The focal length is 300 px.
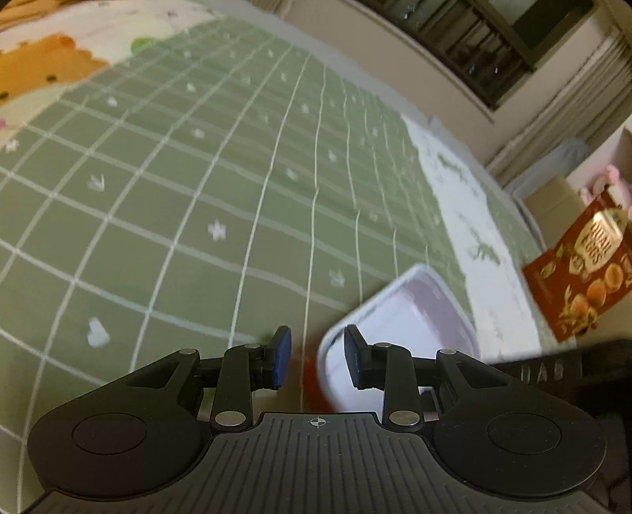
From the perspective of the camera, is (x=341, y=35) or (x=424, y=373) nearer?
(x=424, y=373)

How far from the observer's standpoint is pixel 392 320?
0.262 m

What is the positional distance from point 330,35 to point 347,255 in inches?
75.26

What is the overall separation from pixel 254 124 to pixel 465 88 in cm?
198.9

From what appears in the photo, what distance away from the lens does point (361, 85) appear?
2.340 feet

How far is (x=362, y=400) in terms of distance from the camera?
17.9 cm

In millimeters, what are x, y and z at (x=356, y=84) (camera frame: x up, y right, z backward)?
(472, 105, -688)

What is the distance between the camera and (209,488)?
0.126 feet

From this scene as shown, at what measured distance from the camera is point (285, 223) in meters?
0.255

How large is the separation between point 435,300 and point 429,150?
549 millimetres

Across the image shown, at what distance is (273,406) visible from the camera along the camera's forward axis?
162 millimetres

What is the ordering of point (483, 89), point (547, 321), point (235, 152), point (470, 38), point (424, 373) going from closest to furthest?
point (424, 373), point (235, 152), point (547, 321), point (470, 38), point (483, 89)

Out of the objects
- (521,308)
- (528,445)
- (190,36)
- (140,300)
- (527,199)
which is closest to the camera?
(528,445)

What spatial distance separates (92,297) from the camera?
0.442 ft

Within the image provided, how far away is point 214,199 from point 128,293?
0.350 ft

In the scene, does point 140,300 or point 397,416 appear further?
point 140,300

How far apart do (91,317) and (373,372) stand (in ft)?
0.497

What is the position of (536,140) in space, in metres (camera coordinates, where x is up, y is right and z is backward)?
(0.878, 1.601, -1.580)

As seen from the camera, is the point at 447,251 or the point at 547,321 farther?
the point at 547,321

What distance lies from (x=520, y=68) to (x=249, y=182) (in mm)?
2367

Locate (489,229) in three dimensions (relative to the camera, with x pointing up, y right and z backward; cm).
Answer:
(7.8, 42.8, -64.0)

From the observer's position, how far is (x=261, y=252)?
224mm

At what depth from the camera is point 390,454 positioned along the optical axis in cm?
4.9
